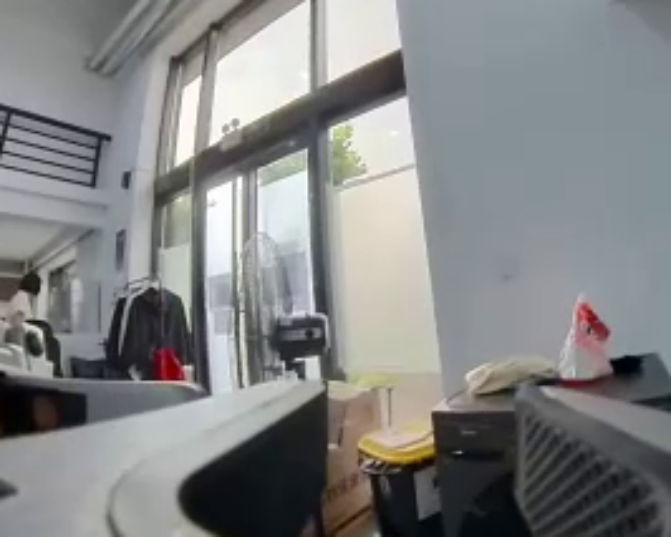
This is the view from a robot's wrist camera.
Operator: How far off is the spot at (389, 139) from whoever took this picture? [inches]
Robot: Roughly 94.8 in from the viewpoint.
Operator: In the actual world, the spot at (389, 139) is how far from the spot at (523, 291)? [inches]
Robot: Just about 54.9 in.
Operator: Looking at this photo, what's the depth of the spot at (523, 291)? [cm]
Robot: Its depth is about 150.4 cm.
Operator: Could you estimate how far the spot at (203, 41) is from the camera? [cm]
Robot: 425.5 cm.
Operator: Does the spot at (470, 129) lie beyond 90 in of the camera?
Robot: no
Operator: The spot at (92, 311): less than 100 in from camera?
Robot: no
